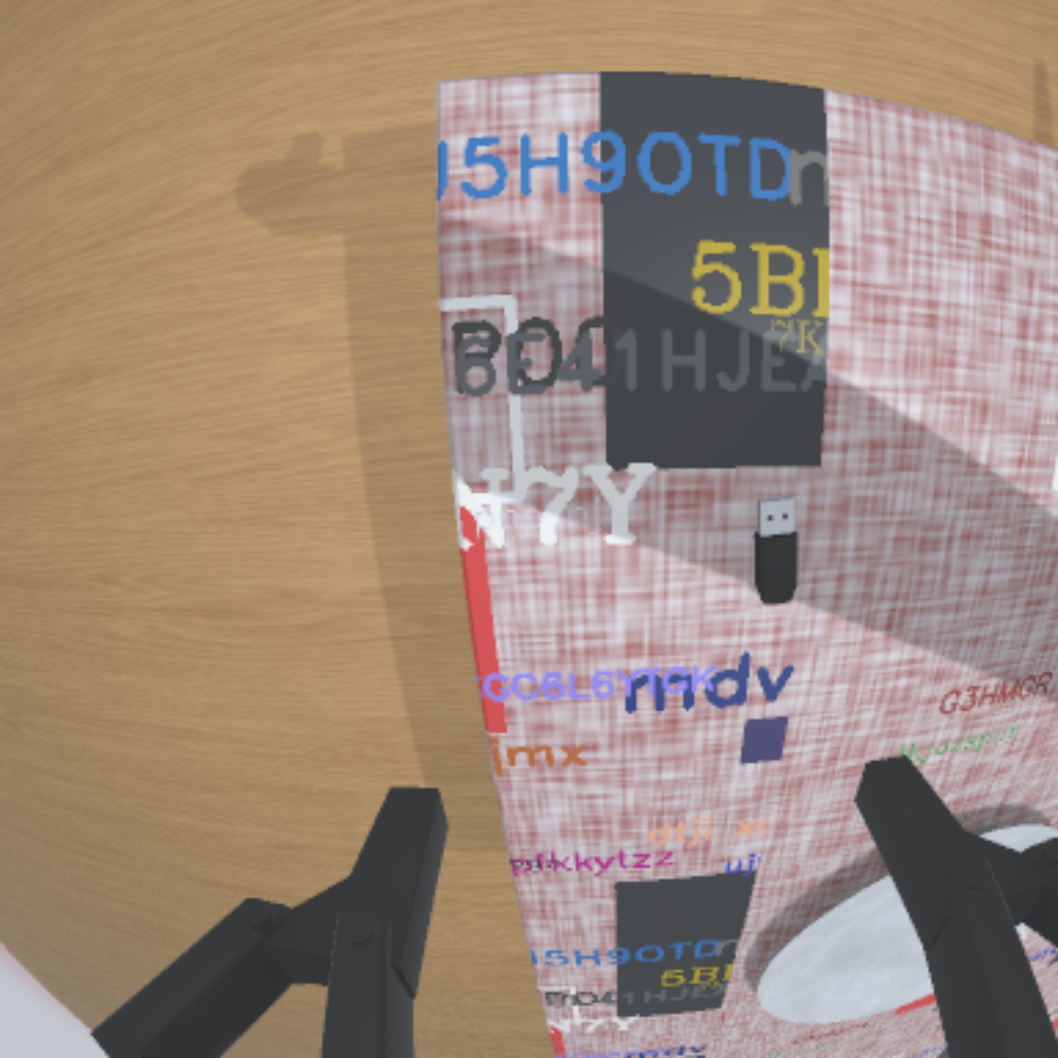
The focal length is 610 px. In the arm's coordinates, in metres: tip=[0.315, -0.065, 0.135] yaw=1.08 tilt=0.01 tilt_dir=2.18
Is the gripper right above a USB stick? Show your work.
USB stick: pixel (775, 552)
Spot straight below the gripper: (614, 535)
Gap right in the image ≈ 0.054 m
Gap up in the image ≈ -0.004 m
Image right, in the arm's axes = (cos(yaw), sin(yaw)) = (cos(1.08), sin(1.08)) = (0.471, 0.882)
Image up, in the arm's axes = (-sin(yaw), cos(yaw)) = (-0.882, 0.471)
Move = gap right × image right + gap up × image up = 0.054 × (0.471, 0.882) + (-0.004) × (-0.882, 0.471) = (0.029, 0.046) m
Target = tip + move = (0.315, -0.065) + (0.029, 0.046) = (0.344, -0.019) m
Length of the move = √(0.029² + 0.046²) = 0.054 m
Lined up (within 0.02 m)? 0.054 ≥ 0.02, so no
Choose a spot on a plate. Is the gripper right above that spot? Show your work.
Plate: pixel (863, 954)
Spot straight below the gripper: (614, 535)
Gap right in the image ≈ 0.166 m
Gap up in the image ≈ -0.308 m
Image right, in the arm's axes = (cos(yaw), sin(yaw)) = (cos(1.08), sin(1.08)) = (0.471, 0.882)
Image up, in the arm's axes = (-sin(yaw), cos(yaw)) = (-0.882, 0.471)
Move = gap right × image right + gap up × image up = 0.166 × (0.471, 0.882) + (-0.308) × (-0.882, 0.471) = (0.350, 0.001) m
Target = tip + move = (0.315, -0.065) + (0.350, 0.001) = (0.665, -0.064) m
Length of the move = √(0.350² + 0.001²) = 0.350 m
Lined up (within 0.02 m)? 0.350 ≥ 0.02, so no
